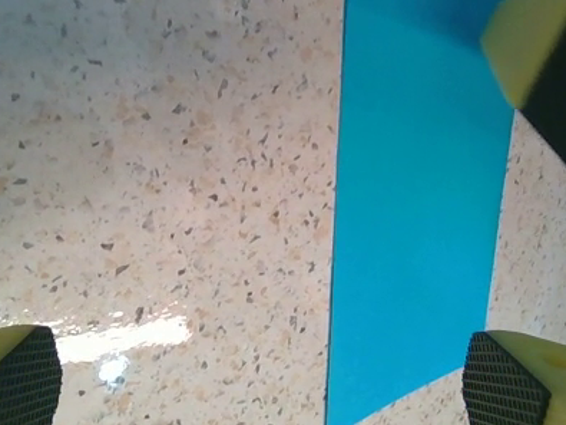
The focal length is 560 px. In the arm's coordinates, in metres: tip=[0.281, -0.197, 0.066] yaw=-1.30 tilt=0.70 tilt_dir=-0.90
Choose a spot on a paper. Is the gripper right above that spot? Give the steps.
Paper: pixel (427, 135)
Where the gripper would land: (120, 248)
Offset right in the image ≈ 0.117 m
Offset up in the image ≈ 0.014 m
Image right, in the arm's axes = (cos(yaw), sin(yaw)) = (cos(-1.30), sin(-1.30)) = (0.267, -0.964)
Image up, in the arm's axes = (-sin(yaw), cos(yaw)) = (0.964, 0.267)
Move = offset right × image right + offset up × image up = 0.117 × (0.267, -0.964) + 0.014 × (0.964, 0.267) = (0.045, -0.109) m
New position = tip + move = (0.281, -0.197) + (0.045, -0.109) = (0.326, -0.306) m
Distance to move = √(0.045² + (-0.109)²) = 0.118 m
Lined up (within 0.02 m)? 0.118 ≥ 0.02, so no
